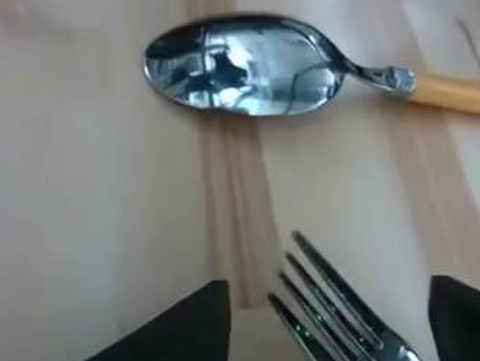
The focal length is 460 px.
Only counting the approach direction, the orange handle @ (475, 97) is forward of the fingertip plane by 11 cm.
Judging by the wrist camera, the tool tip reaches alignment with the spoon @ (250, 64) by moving up.
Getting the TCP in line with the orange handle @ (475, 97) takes 7 cm right and 4 cm up.
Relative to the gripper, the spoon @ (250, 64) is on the left.
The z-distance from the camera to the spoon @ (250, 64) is 14 cm.
